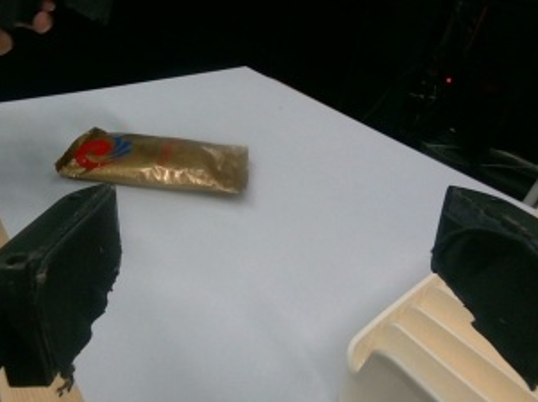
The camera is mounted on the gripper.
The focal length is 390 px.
Measured along its longest side, the whole packet is about twenty centimetres.
The camera is separated from the whole packet by forty centimetres.
